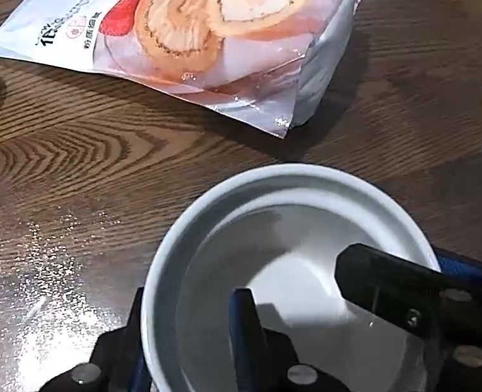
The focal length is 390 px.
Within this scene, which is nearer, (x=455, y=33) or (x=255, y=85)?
(x=255, y=85)

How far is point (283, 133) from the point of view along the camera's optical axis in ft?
0.552

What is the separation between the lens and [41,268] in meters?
0.158

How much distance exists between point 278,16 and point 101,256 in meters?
0.134

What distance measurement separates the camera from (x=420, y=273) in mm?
92

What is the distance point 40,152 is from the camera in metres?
0.187

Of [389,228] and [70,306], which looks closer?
[389,228]

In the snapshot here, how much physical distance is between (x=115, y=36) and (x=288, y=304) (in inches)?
6.04

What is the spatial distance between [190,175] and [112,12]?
3.93 inches

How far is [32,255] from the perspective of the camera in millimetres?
160

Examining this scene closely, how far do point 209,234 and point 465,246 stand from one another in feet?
0.481

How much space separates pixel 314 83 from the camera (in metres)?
0.175

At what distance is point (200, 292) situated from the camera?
110mm

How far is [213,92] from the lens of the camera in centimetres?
17.3

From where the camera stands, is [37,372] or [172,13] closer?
[37,372]

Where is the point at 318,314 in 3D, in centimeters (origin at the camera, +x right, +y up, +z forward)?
(2.7, -4.1, 12.9)

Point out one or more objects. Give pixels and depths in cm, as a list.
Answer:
- white bowl [286, 283]: 13.0 cm

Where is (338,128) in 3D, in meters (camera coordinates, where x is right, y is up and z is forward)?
(0.054, 0.037, 0.206)
